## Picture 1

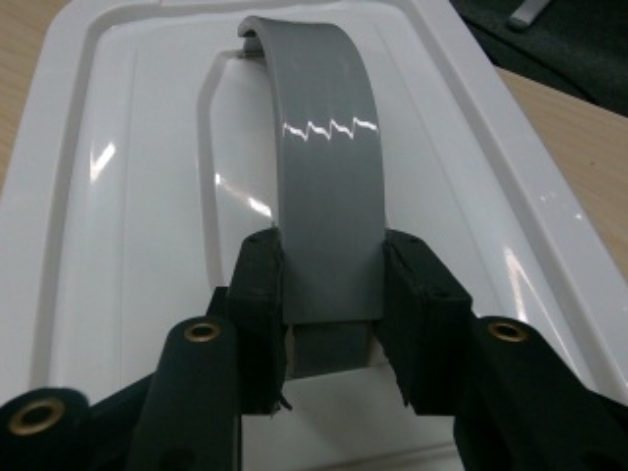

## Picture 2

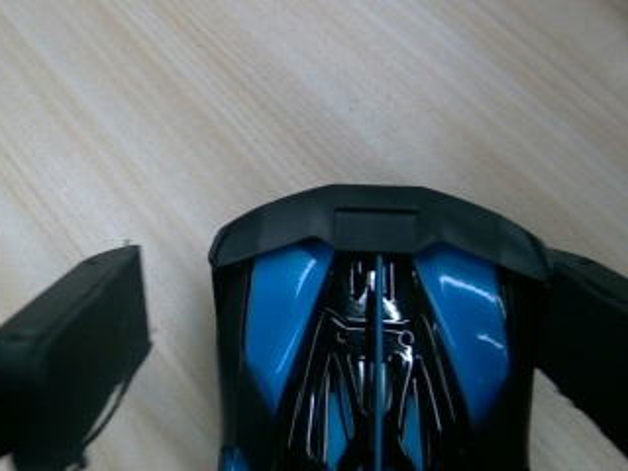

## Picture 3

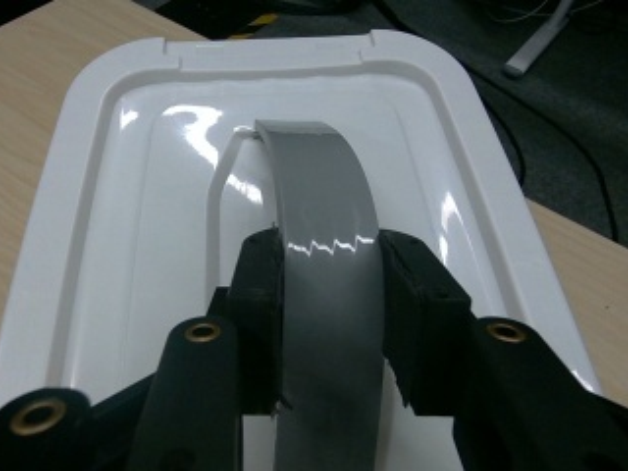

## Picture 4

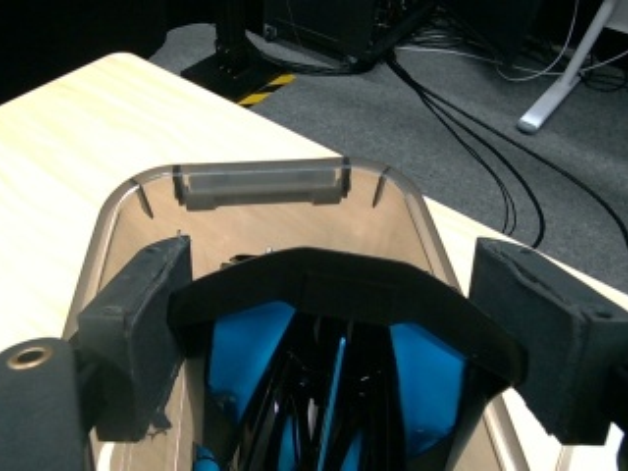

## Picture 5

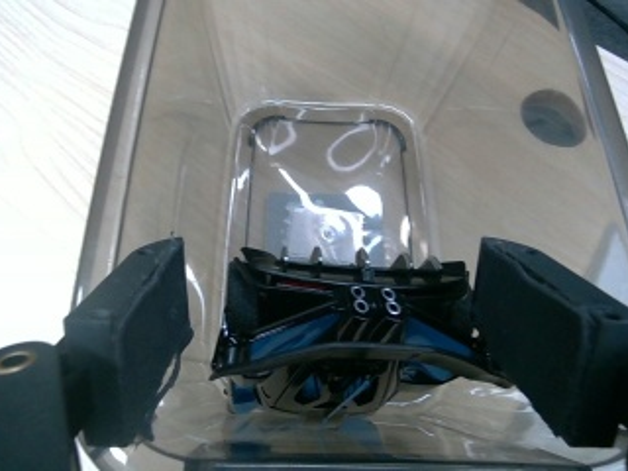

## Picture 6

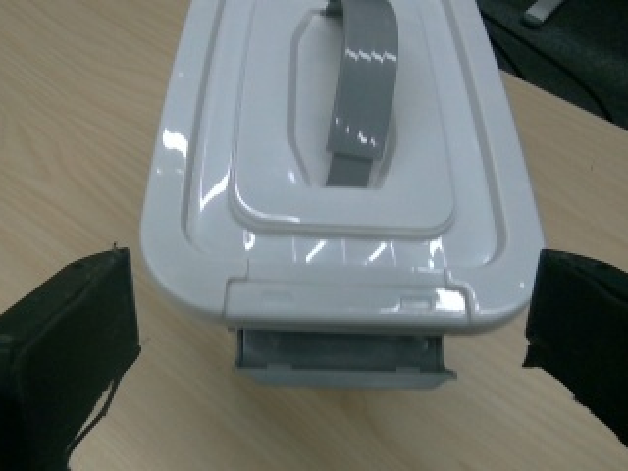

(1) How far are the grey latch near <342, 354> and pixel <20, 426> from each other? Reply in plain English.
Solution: The 3D distance between the grey latch near <342, 354> and pixel <20, 426> comes to 5.3 in.
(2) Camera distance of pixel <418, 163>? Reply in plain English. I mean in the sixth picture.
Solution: Looking through the camera, pixel <418, 163> is about 7.8 in away.
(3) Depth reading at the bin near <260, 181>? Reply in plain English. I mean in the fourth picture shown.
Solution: The camera is separated from the bin near <260, 181> by 9.4 in.
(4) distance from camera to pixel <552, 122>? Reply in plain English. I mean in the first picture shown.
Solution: The distance from the camera to pixel <552, 122> is 13.4 in.
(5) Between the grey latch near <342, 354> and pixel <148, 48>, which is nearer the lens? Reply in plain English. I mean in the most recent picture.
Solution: Of the two, pixel <148, 48> and the grey latch near <342, 354>, the one nearest the camera is the grey latch near <342, 354>.
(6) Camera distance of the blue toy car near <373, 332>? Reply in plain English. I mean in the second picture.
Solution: The z-distance from the camera to the blue toy car near <373, 332> is 2.9 in.
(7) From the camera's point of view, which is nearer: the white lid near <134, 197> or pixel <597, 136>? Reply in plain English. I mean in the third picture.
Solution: Of the two, the white lid near <134, 197> and pixel <597, 136>, the one nearest the camera is the white lid near <134, 197>.
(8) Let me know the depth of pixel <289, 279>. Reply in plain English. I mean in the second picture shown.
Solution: Pixel <289, 279> lies at roughly 2.9 in from the camera.
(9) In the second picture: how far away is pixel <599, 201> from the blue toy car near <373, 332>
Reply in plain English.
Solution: The blue toy car near <373, 332> and pixel <599, 201> are 3.6 in apart.
